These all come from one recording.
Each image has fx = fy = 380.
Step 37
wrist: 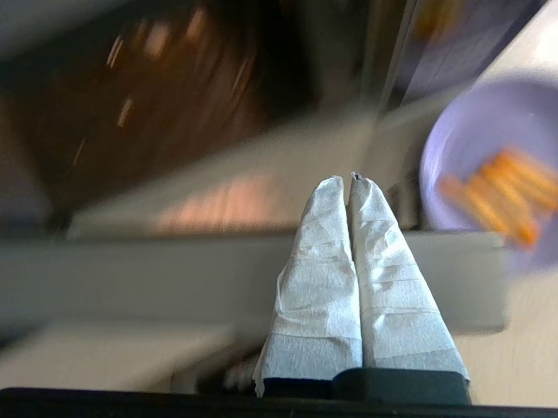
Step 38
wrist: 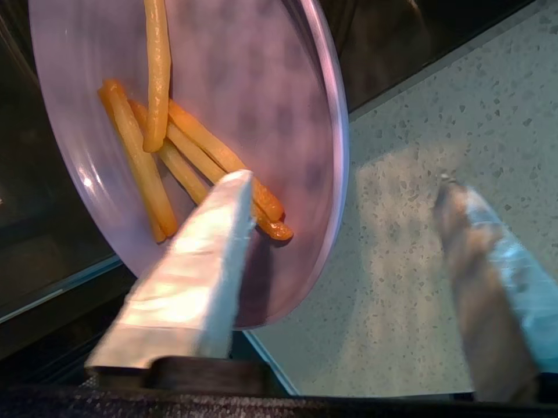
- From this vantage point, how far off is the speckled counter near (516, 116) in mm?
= 168
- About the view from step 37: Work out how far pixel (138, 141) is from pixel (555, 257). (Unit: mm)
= 440
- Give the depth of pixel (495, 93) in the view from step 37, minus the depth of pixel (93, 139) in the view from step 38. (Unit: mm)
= 148
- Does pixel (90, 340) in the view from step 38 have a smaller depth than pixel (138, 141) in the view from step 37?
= yep
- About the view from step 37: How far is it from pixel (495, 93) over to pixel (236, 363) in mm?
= 391
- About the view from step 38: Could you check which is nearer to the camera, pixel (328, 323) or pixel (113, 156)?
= pixel (113, 156)
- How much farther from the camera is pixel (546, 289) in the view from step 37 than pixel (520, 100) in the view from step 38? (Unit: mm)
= 204
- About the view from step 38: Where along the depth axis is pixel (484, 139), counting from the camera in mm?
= 180
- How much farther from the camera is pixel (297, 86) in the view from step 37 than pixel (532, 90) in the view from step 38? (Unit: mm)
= 243
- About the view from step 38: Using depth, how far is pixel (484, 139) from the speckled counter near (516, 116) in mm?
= 18
